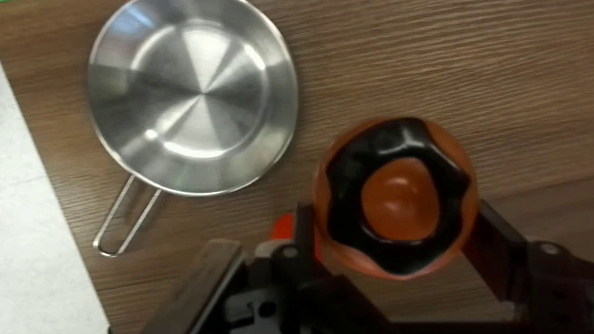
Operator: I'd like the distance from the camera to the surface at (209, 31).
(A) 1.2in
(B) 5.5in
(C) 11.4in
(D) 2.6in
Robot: C
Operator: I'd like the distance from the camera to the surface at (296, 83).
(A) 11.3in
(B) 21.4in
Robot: A
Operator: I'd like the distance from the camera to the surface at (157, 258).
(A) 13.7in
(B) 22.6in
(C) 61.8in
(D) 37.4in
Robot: A
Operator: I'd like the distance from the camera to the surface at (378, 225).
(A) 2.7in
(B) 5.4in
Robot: B
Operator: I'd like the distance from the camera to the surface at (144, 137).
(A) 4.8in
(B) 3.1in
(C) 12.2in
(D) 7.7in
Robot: C
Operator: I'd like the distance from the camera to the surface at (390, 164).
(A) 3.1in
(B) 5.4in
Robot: B
